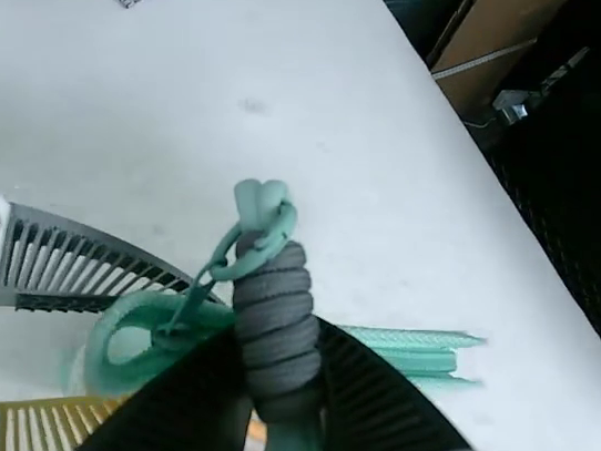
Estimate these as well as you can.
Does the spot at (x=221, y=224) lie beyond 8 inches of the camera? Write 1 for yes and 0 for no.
1
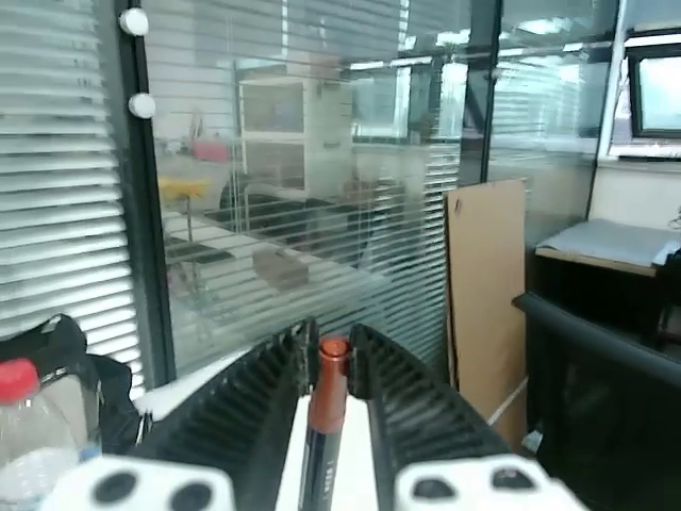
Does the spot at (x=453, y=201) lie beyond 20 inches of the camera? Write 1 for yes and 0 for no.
1
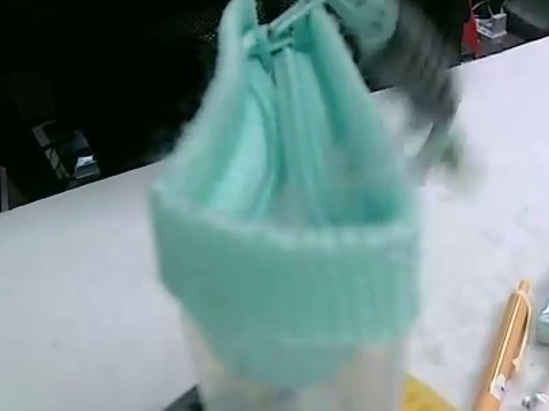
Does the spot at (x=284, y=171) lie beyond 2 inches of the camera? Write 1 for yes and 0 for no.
1
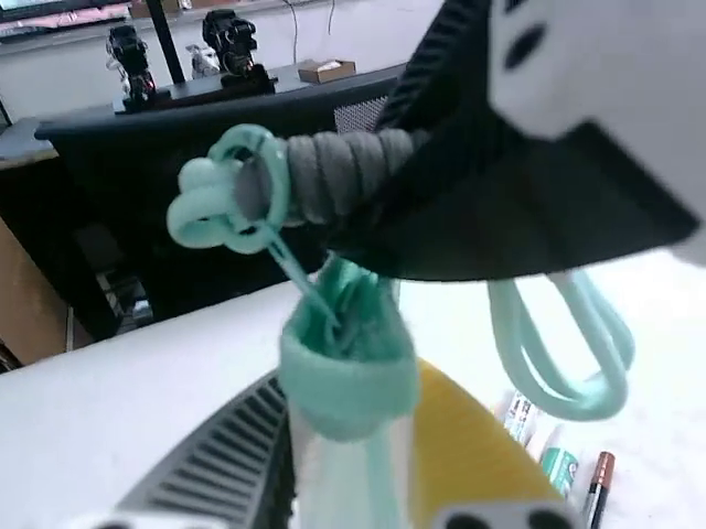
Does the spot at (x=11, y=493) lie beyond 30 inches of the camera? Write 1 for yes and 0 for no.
0
